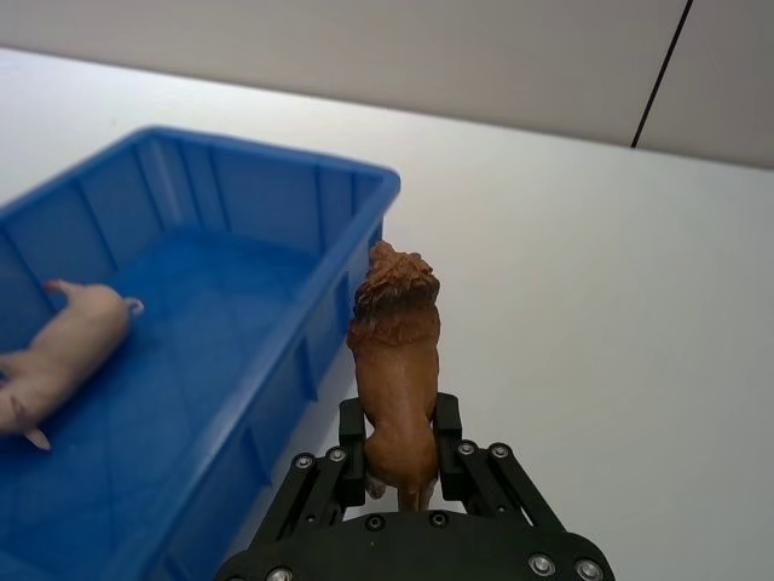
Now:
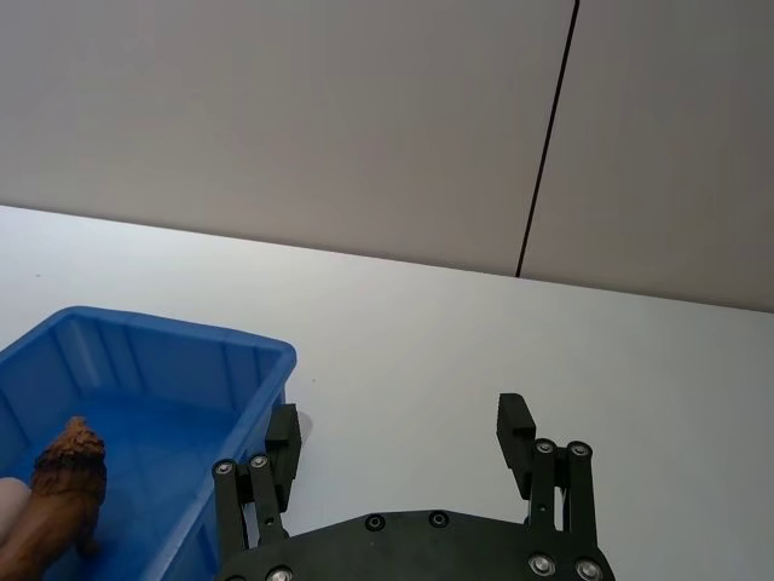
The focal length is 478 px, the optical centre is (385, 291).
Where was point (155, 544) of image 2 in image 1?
[244, 371]
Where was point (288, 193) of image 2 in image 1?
[378, 42]
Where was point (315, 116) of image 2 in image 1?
out of view
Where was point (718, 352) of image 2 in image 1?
out of view
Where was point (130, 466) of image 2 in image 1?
[215, 298]
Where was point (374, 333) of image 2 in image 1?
[474, 194]
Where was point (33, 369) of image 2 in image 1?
[116, 188]
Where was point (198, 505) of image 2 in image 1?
[299, 315]
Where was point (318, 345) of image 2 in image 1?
[411, 202]
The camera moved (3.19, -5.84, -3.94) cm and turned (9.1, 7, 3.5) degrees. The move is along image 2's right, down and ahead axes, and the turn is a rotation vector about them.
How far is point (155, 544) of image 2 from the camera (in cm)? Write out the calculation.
Match in image 1: (244, 371)
Lens distortion: small
Corrected for the turn = (244, 371) rotated by (-9.1, -7, -3.5) degrees = (178, 469)
Disparity in y = 469 - 544 = -75 px
Pixels from centre = 469 - 291 = 178 px
Depth = (focal length * move down - pixels from centre * move ahead) / disparity = (478 * (-5.84) - 178 * (-3.94)) / (-75) = (-2791.52 - (-701.32)) / (-75) = -2090.2 / (-75) = 27.9 cm
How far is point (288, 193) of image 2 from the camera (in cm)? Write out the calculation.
Match in image 1: (378, 42)
Lens distortion: small
Corrected for the turn = (378, 42) rotated by (-9.1, -7, -3.5) degrees = (309, 132)
Disparity in y = 132 - 193 = -61 px
Pixels from centre = 132 - 291 = -159 px
Depth = (focal length * move down - pixels from centre * move ahead) / disparity = (478 * (-5.84) - (-159) * (-3.94)) / (-61) = (-2791.52 - 626.46) / (-61) = -3417.98 / (-61) = 56.0 cm
